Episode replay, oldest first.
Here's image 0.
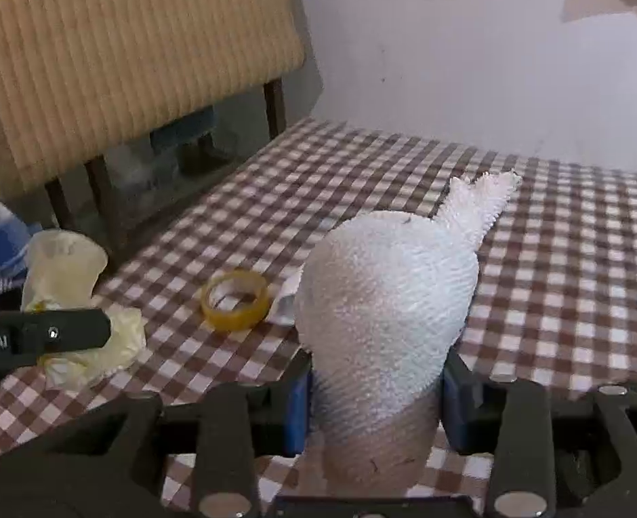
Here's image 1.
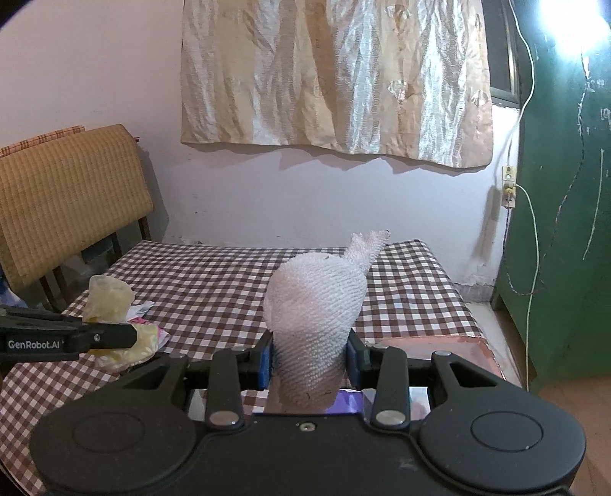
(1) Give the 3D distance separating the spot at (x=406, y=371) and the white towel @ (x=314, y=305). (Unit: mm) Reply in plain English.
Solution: The 3D distance between the spot at (x=406, y=371) and the white towel @ (x=314, y=305) comes to 49 mm.
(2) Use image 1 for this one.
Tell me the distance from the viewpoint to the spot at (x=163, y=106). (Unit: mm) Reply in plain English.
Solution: The distance between the camera and the spot at (x=163, y=106) comes out to 1046 mm.
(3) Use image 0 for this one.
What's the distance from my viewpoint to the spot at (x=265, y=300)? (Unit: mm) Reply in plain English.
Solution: The range from the camera to the spot at (x=265, y=300) is 433 mm.
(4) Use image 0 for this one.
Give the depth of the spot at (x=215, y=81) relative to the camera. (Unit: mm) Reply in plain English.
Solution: The depth of the spot at (x=215, y=81) is 969 mm.
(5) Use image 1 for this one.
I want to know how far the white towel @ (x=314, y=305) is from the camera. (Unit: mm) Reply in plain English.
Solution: The camera sees the white towel @ (x=314, y=305) at a depth of 114 mm.
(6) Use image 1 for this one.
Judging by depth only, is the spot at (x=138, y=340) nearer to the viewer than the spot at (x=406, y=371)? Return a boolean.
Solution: False
